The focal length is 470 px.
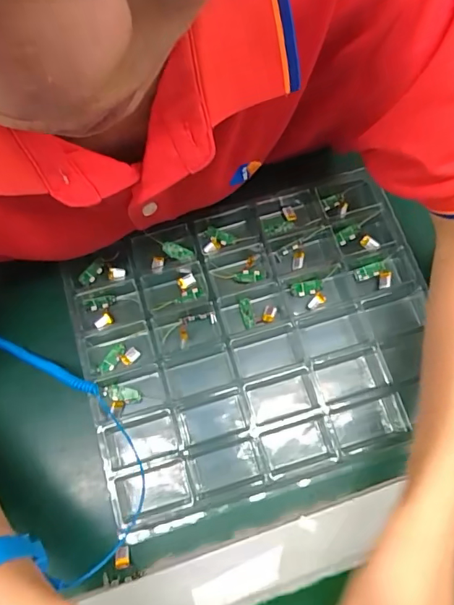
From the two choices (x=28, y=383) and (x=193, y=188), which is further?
(x=28, y=383)

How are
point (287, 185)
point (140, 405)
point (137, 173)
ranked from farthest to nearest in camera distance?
point (287, 185) > point (140, 405) > point (137, 173)

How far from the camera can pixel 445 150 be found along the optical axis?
28.1 centimetres

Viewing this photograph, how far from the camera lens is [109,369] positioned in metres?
0.394

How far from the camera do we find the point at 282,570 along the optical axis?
356mm

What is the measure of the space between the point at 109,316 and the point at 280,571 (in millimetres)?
244

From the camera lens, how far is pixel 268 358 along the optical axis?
0.398 metres

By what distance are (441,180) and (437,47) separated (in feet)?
0.249

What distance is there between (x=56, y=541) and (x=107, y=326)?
0.170 m

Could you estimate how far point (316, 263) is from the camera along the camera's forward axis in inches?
16.53

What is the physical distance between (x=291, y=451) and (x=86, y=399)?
0.578 ft

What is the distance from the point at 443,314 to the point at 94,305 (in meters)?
0.278

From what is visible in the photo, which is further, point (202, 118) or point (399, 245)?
point (399, 245)

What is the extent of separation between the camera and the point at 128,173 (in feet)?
0.894

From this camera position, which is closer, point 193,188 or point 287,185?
point 193,188

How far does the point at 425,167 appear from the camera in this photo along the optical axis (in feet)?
0.953

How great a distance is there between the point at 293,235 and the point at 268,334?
91mm

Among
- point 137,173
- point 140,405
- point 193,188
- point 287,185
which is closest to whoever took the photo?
point 137,173

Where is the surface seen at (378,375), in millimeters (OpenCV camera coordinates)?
(125, 60, 387)

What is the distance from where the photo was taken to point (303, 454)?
0.379 metres

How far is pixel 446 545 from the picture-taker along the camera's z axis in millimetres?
267

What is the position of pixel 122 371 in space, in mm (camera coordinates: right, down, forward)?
(-88, 58, 394)

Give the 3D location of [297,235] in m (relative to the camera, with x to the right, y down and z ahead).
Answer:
(0.062, -0.059, 0.417)
